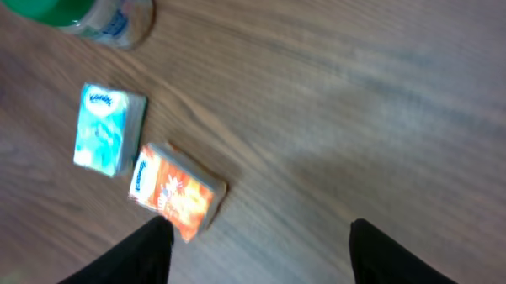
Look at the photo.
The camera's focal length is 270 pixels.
the jar at 99,11 in-plane end effector correction (centimeters) = left 12.4, up 6.9
axial distance tip to the orange Kleenex pack at 177,188 (centimeters) = 10.2
left or right from the jaws to the teal tissue pack at 111,114 = left
L/R of the orange Kleenex pack at 177,188 w.r.t. gripper = left
